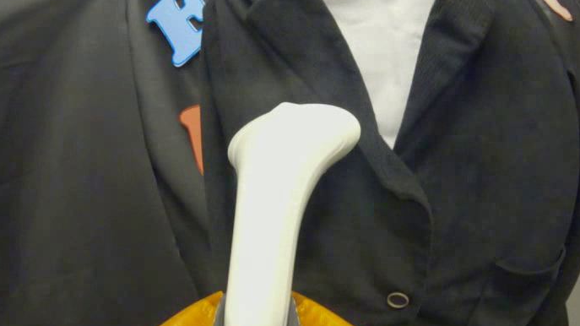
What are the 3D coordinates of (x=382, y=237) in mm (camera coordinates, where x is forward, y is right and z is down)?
(223, 83, 73)

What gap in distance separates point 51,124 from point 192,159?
0.463 metres

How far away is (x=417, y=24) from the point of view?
18.9cm

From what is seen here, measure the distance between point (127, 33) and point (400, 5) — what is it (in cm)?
93.1

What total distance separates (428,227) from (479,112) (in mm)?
118

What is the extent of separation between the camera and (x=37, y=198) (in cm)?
50.4

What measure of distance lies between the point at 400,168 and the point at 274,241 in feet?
0.433

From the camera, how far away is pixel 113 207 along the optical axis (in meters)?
0.708

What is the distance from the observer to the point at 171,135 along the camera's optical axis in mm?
781

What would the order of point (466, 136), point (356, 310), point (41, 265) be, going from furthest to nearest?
point (41, 265), point (356, 310), point (466, 136)

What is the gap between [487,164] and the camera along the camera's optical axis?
0.181m

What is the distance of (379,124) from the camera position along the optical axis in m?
0.223

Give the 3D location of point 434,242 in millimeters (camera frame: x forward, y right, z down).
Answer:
(206, 130, 76)

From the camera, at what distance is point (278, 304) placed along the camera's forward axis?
104mm

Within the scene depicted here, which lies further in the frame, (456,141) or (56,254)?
(56,254)

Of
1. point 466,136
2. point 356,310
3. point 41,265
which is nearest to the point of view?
point 466,136

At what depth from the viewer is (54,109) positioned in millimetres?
542

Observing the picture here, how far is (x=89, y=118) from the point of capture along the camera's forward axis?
646mm

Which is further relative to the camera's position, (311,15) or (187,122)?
(187,122)

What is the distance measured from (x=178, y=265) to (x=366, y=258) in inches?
34.91

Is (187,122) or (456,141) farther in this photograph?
(187,122)

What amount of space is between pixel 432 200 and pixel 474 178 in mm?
44

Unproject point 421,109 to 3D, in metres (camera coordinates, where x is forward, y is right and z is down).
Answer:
(0.196, 0.106, -0.051)
